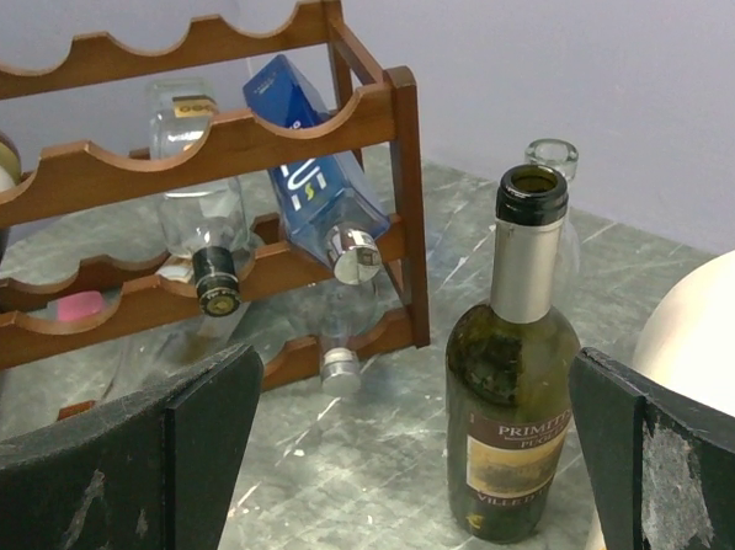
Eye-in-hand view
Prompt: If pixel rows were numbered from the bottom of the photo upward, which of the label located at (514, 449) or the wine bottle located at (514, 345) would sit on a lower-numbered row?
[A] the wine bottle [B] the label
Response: [B]

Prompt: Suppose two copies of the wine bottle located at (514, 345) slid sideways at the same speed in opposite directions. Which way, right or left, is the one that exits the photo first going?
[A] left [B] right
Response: [B]

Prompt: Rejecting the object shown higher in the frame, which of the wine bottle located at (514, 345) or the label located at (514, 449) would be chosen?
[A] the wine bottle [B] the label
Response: [B]

